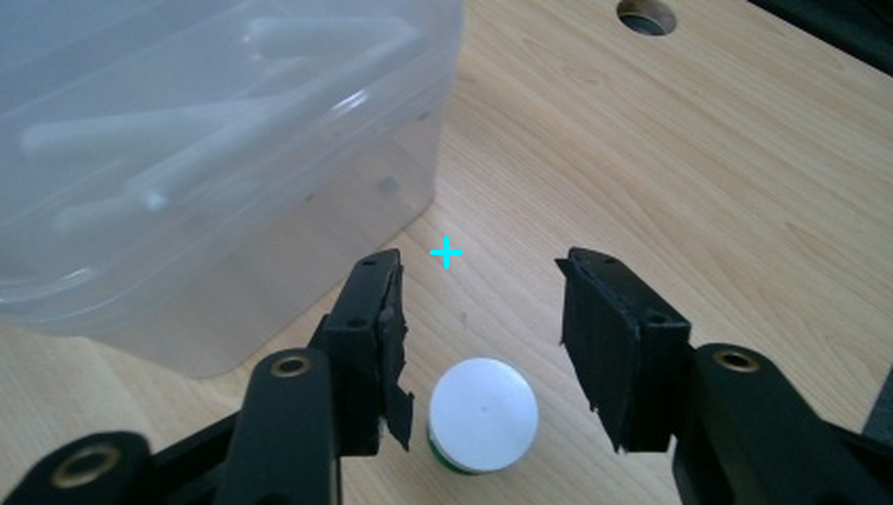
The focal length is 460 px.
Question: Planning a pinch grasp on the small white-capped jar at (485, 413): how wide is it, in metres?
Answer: Approximately 0.040 m.

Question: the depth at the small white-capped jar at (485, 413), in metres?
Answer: Roughly 0.164 m from the viewpoint.

